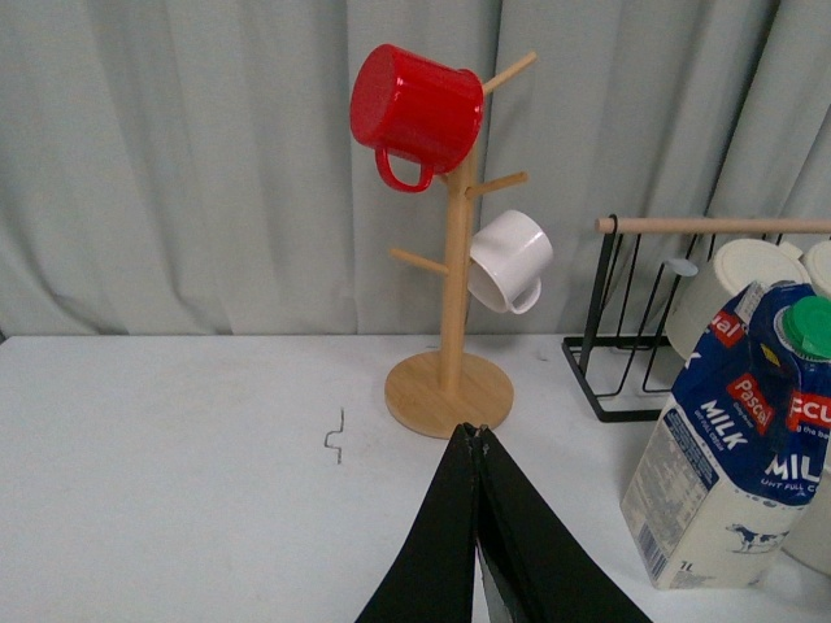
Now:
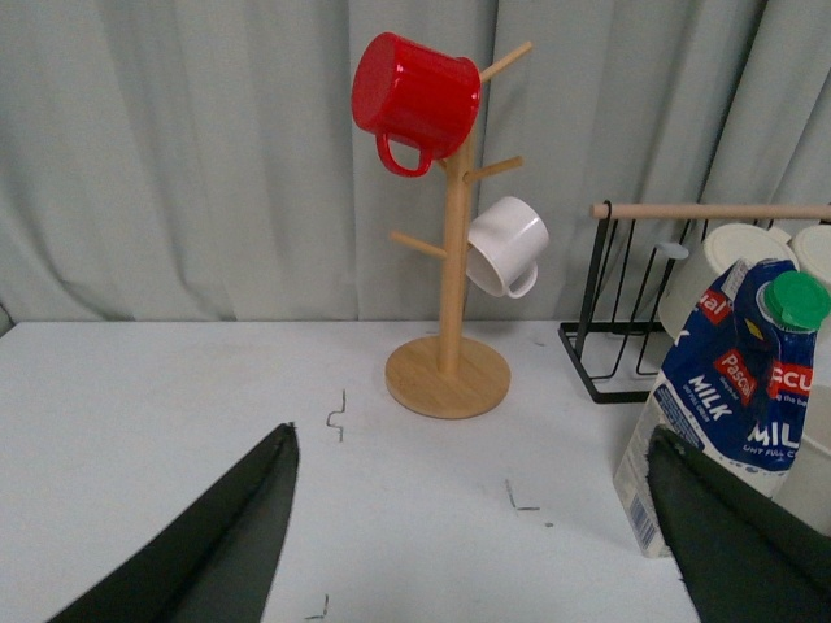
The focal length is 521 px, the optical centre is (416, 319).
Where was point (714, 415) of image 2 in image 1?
[729, 444]
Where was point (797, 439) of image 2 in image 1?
[818, 472]
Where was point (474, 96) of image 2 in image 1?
[477, 110]
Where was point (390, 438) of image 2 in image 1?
[389, 459]
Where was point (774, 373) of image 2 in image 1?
[794, 403]
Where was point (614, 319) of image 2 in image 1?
[619, 333]
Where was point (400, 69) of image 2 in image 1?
[400, 82]
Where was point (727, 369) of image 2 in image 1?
[741, 394]
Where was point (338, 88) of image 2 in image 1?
[336, 99]
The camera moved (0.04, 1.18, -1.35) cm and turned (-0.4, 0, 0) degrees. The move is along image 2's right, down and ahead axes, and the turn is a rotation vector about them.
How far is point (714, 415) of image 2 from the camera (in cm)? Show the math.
In image 1: (729, 444)
Lens distortion: small
Without the rotation = (729, 444) rotated by (0.4, 0, 0) degrees = (728, 440)
Parallax in y = 440 - 415 = 25 px
Pixels from centre = 440 - 319 = 121 px
Depth = (focal length * move down - pixels from centre * move ahead) / parallax = (521 * 1.18 - 121 * (-1.35)) / 25 = (614.78 - (-163.35)) / 25 = 778.13 / 25 = 31.1 cm
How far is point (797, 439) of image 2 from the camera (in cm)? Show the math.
In image 1: (818, 472)
Lens distortion: small
Without the rotation = (818, 472) rotated by (0.4, 0, 0) degrees = (817, 468)
Parallax in y = 468 - 439 = 29 px
Pixels from centre = 468 - 319 = 149 px
Depth = (focal length * move down - pixels from centre * move ahead) / parallax = (521 * 1.18 - 149 * (-1.35)) / 29 = (614.78 - (-201.15)) / 29 = 815.93 / 29 = 28.1 cm
